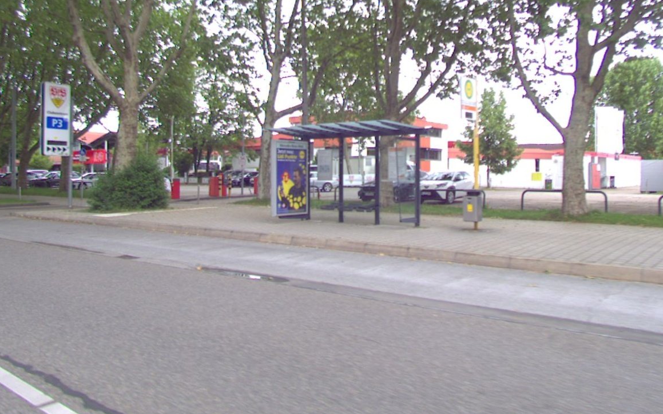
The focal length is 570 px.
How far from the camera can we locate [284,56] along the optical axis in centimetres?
2653

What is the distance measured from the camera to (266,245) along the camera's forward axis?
41.3 feet

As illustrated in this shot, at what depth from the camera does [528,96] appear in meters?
16.9

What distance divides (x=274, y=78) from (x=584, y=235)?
58.8 feet

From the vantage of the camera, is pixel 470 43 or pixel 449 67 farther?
pixel 449 67

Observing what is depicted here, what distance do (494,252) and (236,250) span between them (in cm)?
515

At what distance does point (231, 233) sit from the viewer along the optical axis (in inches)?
546

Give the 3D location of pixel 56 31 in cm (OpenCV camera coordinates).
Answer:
(-1367, -846, 2806)

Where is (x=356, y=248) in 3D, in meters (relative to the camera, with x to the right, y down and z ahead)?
(0.50, 0.80, 11.48)

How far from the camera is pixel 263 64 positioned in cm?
2995

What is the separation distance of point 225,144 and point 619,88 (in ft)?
157

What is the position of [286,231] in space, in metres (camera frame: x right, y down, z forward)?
(-1.06, 0.55, 13.62)

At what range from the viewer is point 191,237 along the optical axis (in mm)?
14343

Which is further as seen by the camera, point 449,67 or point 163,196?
point 449,67

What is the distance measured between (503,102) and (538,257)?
1368 inches

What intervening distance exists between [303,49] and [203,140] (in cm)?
3204

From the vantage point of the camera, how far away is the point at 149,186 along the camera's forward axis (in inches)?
836

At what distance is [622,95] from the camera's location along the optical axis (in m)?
16.3

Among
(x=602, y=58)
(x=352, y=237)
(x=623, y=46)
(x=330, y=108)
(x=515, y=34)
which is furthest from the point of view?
(x=330, y=108)

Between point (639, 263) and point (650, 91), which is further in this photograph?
point (650, 91)

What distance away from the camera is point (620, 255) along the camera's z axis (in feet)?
30.6

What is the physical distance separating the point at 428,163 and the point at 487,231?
183 feet

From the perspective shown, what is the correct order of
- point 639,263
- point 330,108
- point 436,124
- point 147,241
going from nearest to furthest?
point 639,263 → point 147,241 → point 330,108 → point 436,124
